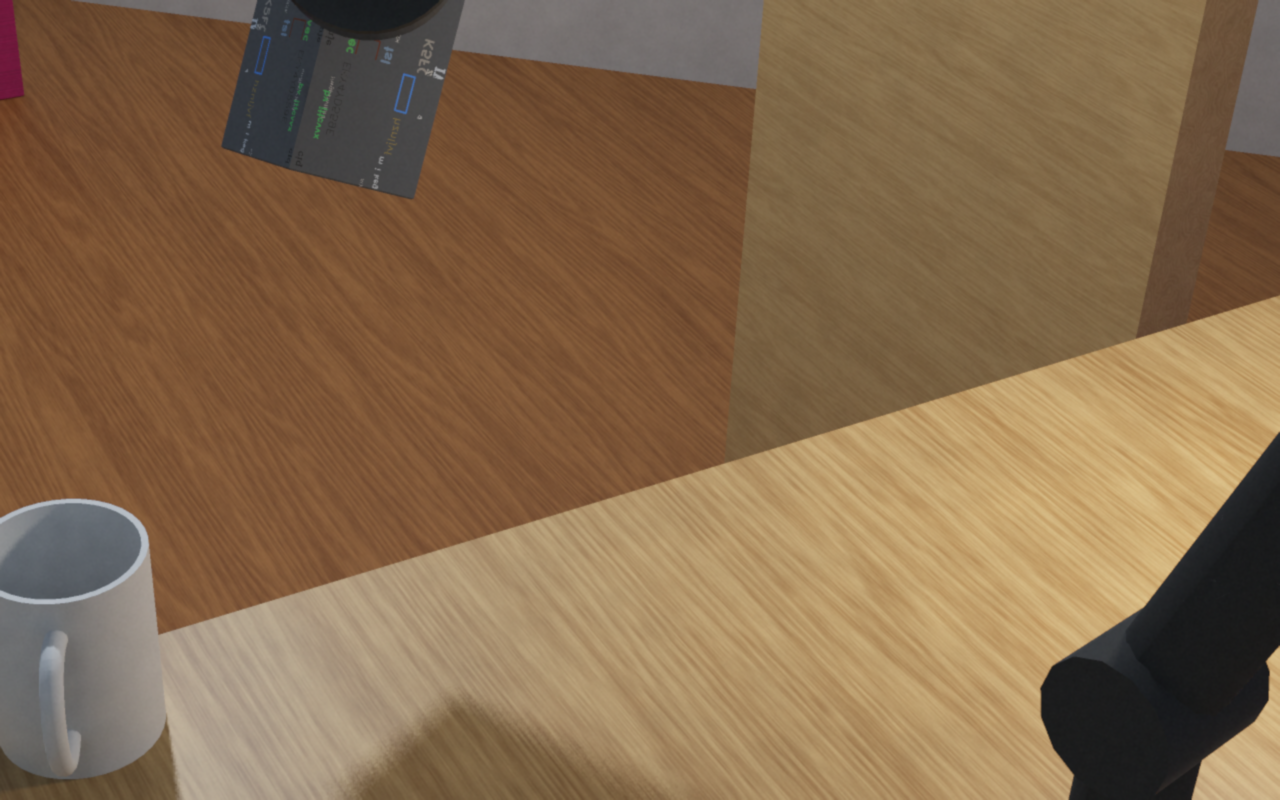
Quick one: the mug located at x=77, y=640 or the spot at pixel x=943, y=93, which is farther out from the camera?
The spot at pixel x=943, y=93 sits farther back.
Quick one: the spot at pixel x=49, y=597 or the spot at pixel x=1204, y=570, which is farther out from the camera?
The spot at pixel x=49, y=597 sits farther back.
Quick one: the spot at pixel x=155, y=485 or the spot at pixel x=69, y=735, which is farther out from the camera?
The spot at pixel x=155, y=485 sits farther back.
